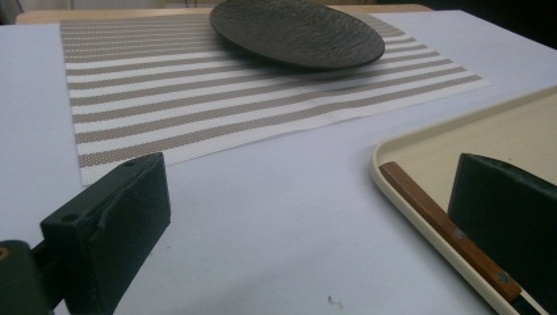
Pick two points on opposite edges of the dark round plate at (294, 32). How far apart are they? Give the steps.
Real span ~ 20.4 cm
Edges: (210, 15), (384, 49)
Apparent span = sqrt((384 - 210)**2 + (49 - 15)**2) = 177 px
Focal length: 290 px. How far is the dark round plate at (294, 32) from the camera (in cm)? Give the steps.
Depth = focal length * real span / apparent span = 290 * 20.4 / 177 = 33.4 cm
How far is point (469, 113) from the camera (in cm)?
27.6
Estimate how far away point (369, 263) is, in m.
0.158
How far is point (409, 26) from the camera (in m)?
0.489
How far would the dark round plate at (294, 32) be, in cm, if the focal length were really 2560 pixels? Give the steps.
Depth = focal length * real span / apparent span = 2560 * 20.4 / 177 = 295.1 cm
